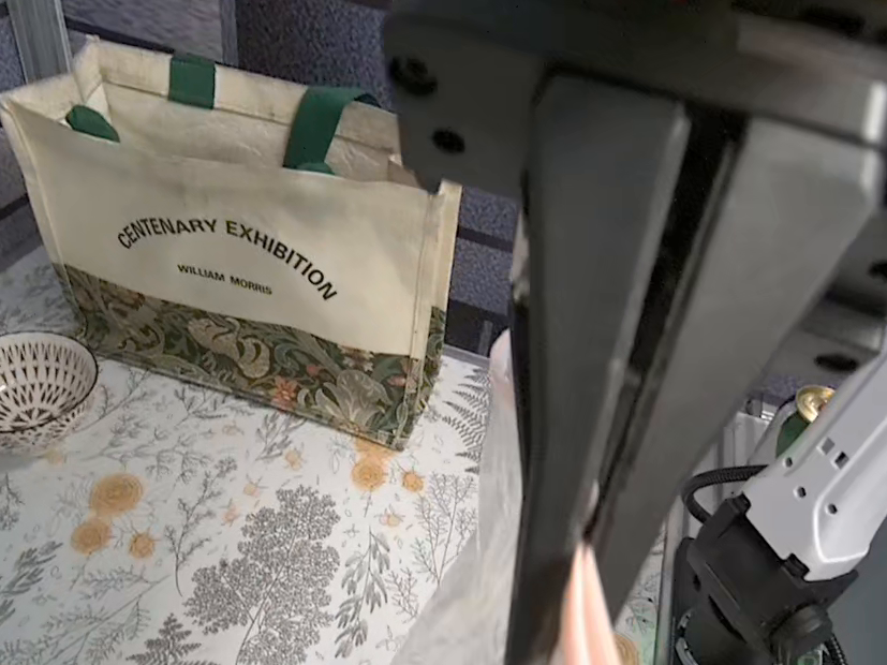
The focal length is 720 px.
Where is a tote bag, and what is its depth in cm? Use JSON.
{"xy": [244, 255], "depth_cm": 57.2}
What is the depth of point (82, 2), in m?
0.733
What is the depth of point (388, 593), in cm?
54.7
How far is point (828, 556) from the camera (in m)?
0.413
